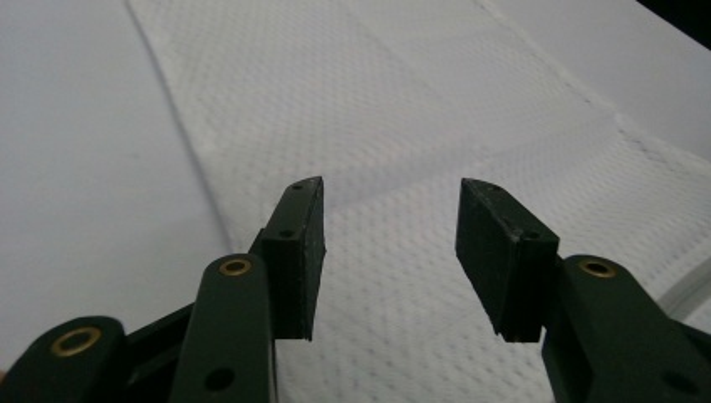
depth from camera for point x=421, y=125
22.2 centimeters.

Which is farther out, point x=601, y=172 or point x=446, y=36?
Point x=446, y=36.

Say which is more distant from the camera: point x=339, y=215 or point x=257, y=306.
Point x=339, y=215.

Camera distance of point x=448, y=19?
30.2 centimeters.

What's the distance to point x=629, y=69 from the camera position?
32.4 centimeters.

